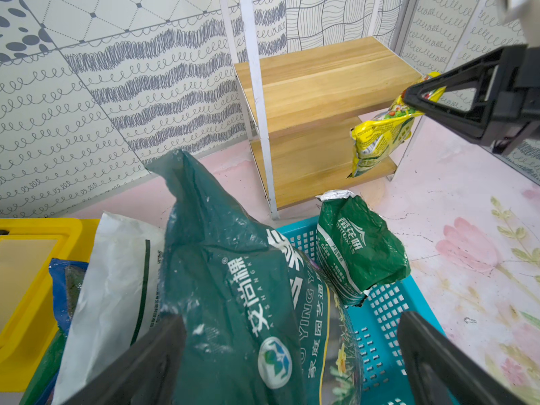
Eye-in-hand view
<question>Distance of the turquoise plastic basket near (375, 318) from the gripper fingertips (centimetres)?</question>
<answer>32.3</answer>
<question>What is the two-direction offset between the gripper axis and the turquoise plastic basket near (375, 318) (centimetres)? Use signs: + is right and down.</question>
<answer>13.3, 23.4</answer>
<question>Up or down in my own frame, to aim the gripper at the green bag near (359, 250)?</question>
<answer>down</answer>
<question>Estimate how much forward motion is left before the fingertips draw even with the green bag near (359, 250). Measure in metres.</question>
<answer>0.135</answer>
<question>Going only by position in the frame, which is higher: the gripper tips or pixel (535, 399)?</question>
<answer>the gripper tips</answer>
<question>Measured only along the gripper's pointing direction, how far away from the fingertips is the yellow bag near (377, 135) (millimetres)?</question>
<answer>213</answer>
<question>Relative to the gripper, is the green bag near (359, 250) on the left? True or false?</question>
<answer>false</answer>
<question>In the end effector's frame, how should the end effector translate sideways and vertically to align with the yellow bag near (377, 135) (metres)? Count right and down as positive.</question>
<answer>0.104, -0.027</answer>
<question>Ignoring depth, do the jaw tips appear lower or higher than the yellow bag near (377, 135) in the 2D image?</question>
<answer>lower</answer>
